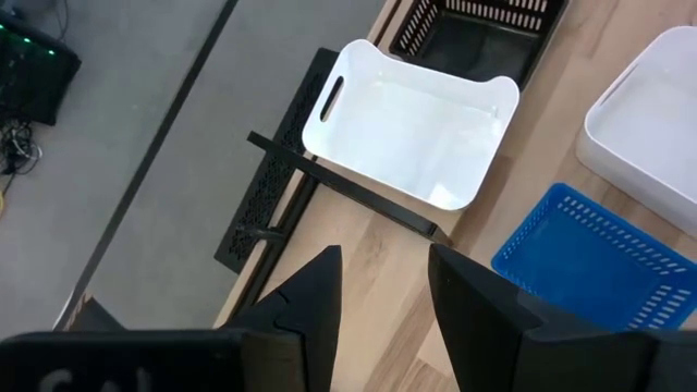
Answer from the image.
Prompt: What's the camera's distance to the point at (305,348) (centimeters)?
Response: Approx. 6.1 cm

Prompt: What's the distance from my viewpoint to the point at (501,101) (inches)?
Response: Approx. 13.5 in

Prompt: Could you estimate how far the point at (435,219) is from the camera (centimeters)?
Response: Approx. 43.0 cm

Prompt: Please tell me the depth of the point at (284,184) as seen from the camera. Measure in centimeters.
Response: Approx. 85.4 cm

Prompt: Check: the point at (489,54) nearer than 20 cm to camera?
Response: Nope

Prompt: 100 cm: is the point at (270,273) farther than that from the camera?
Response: Nope

